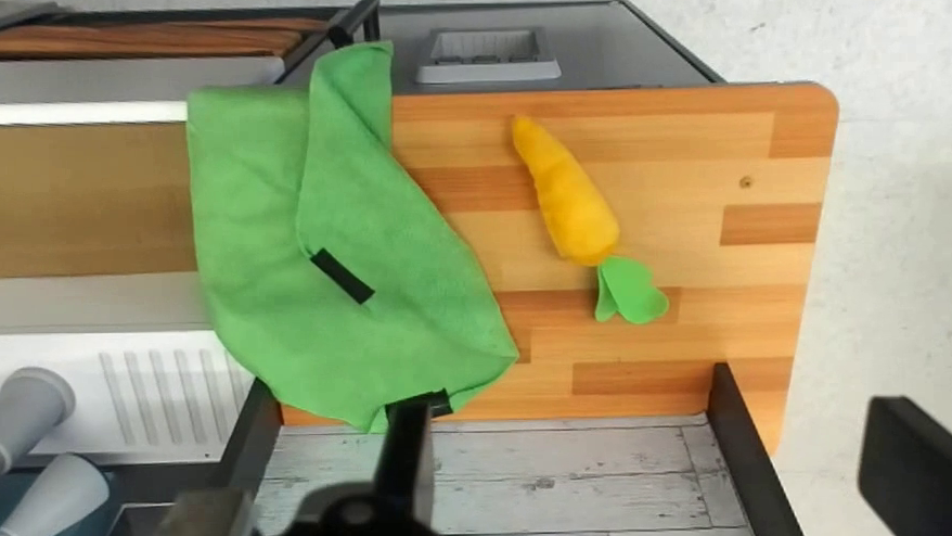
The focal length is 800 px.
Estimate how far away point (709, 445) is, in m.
0.600
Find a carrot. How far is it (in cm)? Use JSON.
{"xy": [570, 205], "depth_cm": 50.8}
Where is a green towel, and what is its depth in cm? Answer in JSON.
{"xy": [334, 198], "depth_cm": 51.4}
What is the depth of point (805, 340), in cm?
123.3
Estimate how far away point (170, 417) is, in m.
0.630
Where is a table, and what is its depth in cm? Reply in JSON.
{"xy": [753, 317], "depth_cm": 58.2}
